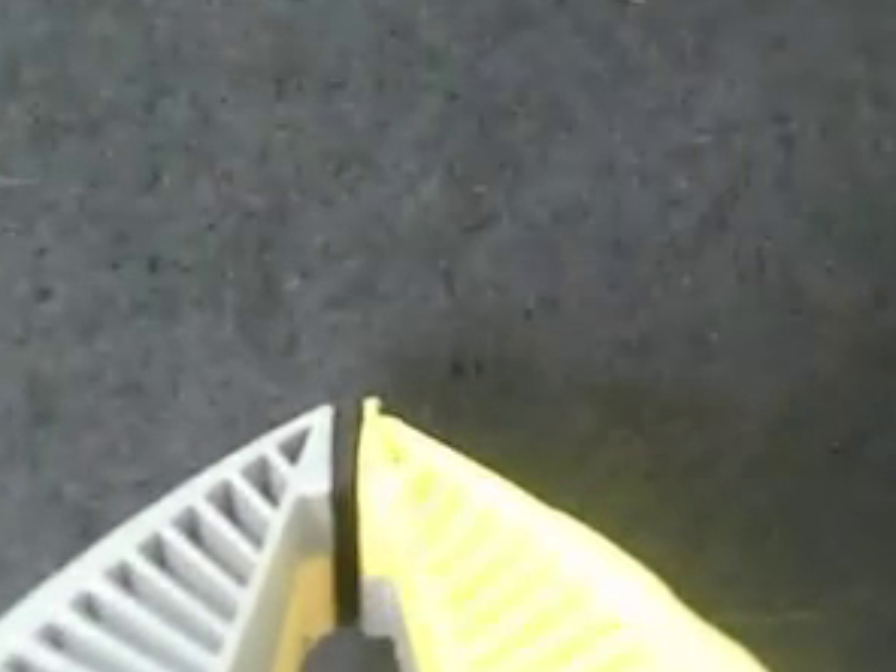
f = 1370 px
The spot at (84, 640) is 4.2 cm above the tabletop.
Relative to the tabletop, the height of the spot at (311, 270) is 0.0 cm.
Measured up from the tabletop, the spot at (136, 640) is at 4.0 cm.
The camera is 13.5 cm above the tabletop.
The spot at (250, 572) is 3.0 cm above the tabletop.
